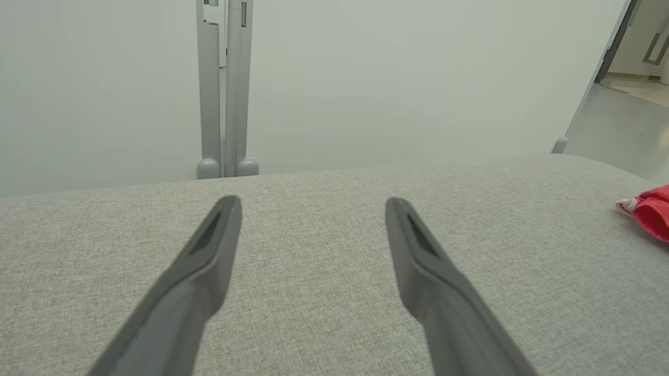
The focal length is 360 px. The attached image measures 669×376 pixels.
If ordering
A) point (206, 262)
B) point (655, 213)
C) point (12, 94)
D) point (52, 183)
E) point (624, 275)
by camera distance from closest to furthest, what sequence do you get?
point (206, 262) < point (624, 275) < point (655, 213) < point (12, 94) < point (52, 183)

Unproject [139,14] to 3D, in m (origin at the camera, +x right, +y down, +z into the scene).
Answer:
(-0.279, -0.250, 0.489)

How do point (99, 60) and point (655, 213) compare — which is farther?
point (99, 60)

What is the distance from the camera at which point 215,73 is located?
0.577m

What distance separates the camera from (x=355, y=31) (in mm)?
640

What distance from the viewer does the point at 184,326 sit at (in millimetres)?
66

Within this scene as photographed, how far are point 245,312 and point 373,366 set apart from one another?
2.85 inches

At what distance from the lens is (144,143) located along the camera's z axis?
57.7 centimetres

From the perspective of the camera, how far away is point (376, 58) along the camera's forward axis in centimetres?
68.5

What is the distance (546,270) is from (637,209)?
0.513ft

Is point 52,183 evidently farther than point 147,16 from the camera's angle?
Yes

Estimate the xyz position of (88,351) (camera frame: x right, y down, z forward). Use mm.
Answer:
(-116, 77, 157)

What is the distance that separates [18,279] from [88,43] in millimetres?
422

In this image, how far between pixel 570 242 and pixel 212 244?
1.086ft

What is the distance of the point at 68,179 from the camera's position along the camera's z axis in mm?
546

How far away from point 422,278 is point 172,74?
57.6cm

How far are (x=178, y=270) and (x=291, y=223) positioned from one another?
205 mm

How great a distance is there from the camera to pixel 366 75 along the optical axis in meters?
0.694

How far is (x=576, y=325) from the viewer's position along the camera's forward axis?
23.2 cm

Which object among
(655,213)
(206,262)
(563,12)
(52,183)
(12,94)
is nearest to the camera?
(206,262)

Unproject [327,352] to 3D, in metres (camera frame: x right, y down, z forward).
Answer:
(-0.004, 0.083, 0.182)

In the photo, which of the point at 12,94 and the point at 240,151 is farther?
the point at 240,151

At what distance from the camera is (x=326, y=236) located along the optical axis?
10.59 inches
